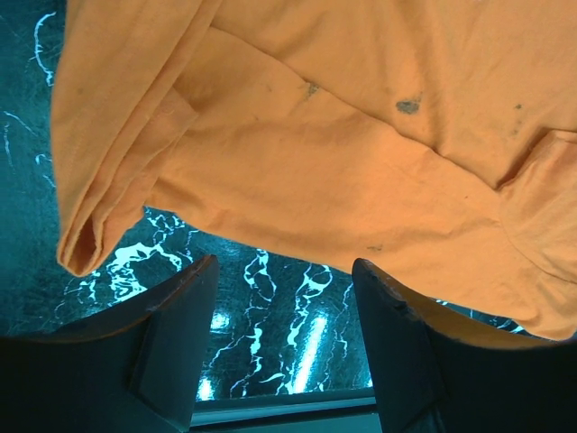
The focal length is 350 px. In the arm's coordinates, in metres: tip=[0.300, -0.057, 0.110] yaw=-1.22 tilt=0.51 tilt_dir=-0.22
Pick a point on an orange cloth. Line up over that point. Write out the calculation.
Orange cloth: at (398, 134)
Where the gripper would land: (244, 188)
Gap right in the image ~ 0.109 m
Gap up in the image ~ 0.030 m
Image right, in the arm's axes = (cos(yaw), sin(yaw)) = (cos(-1.22), sin(-1.22)) = (0.344, -0.939)
Image up, in the arm's axes = (-sin(yaw), cos(yaw)) = (0.939, 0.344)
Move = gap right * image right + gap up * image up = 0.109 * (0.344, -0.939) + 0.030 * (0.939, 0.344) = (0.066, -0.092) m
New position = tip + move = (0.300, -0.057) + (0.066, -0.092) = (0.366, -0.149) m
Length of the move = sqrt(0.066**2 + (-0.092)**2) = 0.113 m
Lined up before the move (within 0.02 m)? 0.113 >= 0.02, so no
